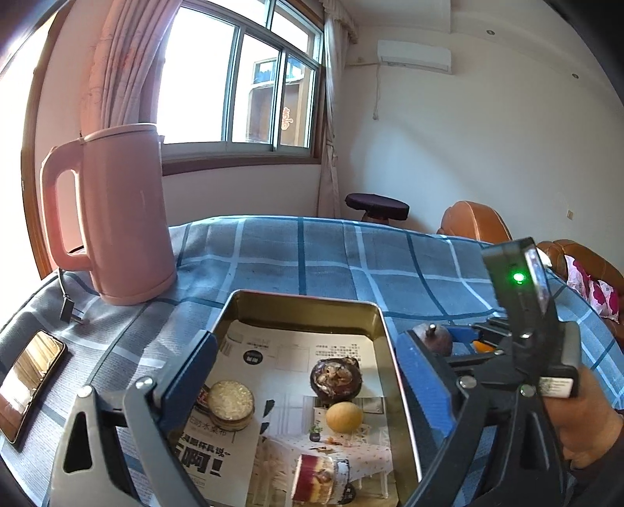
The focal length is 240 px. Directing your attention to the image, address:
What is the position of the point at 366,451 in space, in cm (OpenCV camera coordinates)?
(4.5, 13.6, 13.3)

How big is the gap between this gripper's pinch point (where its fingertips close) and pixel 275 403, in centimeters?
8.9

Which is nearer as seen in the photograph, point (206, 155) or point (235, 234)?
point (235, 234)

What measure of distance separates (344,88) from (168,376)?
9.427 ft

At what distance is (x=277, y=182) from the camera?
5.727 ft

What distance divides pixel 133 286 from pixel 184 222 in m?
0.97

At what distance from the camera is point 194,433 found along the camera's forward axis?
126 mm

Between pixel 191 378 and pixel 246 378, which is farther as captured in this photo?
pixel 246 378

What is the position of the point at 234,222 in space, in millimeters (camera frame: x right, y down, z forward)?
(-123, -78, 399)

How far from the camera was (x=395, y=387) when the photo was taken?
0.15m

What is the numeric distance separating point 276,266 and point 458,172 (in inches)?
95.62

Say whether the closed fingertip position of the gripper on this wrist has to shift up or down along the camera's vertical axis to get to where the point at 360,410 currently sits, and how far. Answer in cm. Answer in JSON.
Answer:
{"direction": "down", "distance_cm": 6.9}

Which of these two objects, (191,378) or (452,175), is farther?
(452,175)

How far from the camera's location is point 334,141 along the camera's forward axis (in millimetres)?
2215

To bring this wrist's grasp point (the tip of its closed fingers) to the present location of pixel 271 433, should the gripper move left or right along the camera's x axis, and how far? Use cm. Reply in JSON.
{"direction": "left", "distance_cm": 2.5}

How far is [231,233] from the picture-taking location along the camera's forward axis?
0.38 m

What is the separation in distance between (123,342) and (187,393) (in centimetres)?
18.4

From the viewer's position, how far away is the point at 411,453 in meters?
0.10

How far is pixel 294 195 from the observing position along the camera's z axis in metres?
2.03

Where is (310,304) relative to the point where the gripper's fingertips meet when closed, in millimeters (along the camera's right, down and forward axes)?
(6, 3, 107)

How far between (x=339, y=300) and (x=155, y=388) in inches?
7.47

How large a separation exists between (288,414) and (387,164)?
2560mm

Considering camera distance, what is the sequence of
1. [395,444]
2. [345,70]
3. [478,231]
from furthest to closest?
[345,70], [478,231], [395,444]

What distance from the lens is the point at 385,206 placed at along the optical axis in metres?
1.93

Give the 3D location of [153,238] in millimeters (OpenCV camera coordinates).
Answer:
(-202, -38, 271)

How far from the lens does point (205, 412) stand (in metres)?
0.14

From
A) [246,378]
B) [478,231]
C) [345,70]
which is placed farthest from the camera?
[345,70]
